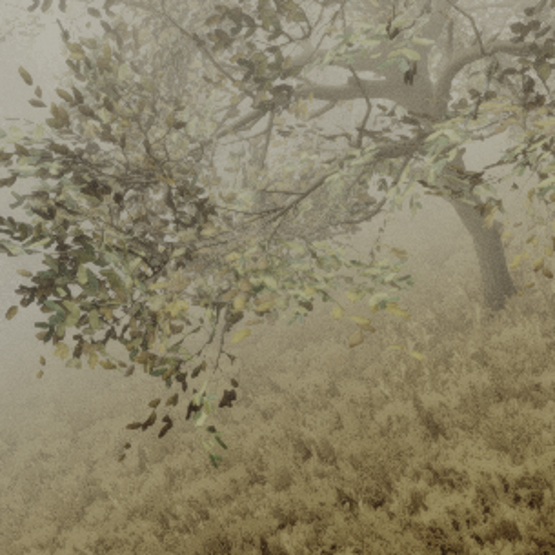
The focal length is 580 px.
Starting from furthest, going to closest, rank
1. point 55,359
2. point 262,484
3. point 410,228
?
point 55,359, point 410,228, point 262,484

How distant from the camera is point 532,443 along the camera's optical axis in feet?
19.5

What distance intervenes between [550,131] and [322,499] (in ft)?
14.0

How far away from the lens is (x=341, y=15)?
6354 mm

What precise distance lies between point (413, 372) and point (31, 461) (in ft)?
27.4

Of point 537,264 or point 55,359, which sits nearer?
point 537,264

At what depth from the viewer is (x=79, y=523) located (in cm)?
827

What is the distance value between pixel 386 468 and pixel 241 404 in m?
4.46

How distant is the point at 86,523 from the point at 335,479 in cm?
444

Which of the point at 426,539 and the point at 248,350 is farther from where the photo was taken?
the point at 248,350

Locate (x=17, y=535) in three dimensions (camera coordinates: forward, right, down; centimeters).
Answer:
(792, -373, 373)

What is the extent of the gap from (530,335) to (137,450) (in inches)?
272

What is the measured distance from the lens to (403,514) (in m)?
5.43

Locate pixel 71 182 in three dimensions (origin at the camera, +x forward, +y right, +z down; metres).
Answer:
(6.49, -2.24, -0.99)

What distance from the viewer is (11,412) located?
1649cm

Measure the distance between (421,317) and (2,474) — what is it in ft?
30.5

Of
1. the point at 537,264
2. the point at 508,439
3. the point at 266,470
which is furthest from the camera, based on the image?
the point at 266,470

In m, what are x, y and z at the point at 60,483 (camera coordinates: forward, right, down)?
(9.76, -3.78, 3.62)

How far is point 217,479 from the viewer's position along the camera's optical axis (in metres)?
7.55

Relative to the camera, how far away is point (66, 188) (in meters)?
6.44

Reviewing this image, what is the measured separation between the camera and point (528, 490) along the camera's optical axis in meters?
5.29

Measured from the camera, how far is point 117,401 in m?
13.7
